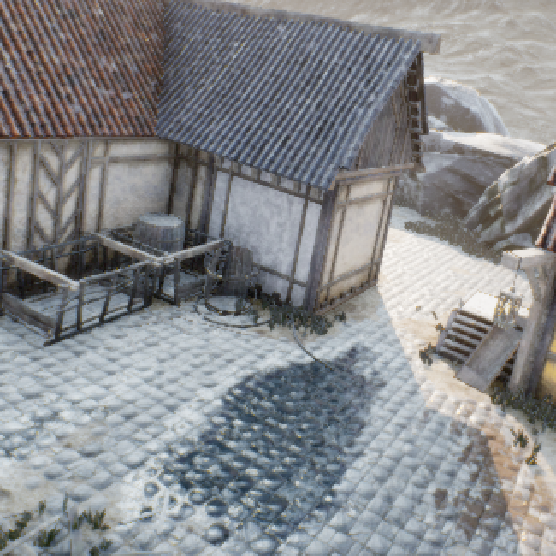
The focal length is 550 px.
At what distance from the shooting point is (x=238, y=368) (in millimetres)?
9662

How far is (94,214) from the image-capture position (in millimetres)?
11647

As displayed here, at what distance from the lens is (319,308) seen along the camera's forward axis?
1178 cm

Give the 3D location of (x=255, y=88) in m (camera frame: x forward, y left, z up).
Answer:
(11.45, 0.46, 4.07)

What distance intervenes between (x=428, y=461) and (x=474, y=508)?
0.93 m

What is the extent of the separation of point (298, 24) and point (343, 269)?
5.61 m

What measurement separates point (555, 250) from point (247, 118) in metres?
6.48

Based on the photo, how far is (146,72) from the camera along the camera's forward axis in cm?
1244

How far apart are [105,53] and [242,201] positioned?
4.19 metres

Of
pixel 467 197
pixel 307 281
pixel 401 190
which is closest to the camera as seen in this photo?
pixel 307 281

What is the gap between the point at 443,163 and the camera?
21493 millimetres

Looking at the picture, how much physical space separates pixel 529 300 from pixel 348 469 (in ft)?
29.9

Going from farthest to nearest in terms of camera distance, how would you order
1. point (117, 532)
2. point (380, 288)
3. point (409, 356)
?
point (380, 288) → point (409, 356) → point (117, 532)

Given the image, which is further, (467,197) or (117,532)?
(467,197)

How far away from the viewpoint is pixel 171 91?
12.3 m

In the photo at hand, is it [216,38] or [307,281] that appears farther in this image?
[216,38]

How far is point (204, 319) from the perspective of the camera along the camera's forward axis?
11.1 metres

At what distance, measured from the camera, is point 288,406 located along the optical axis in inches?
349

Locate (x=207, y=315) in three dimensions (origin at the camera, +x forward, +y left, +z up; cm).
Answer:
(1124, 126, -64)

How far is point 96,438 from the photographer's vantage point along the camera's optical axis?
7.85 meters

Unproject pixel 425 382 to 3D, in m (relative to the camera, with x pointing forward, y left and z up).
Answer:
(9.92, -2.68, -1.83)

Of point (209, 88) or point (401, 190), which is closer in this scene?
point (209, 88)

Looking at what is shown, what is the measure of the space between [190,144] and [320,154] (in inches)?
114
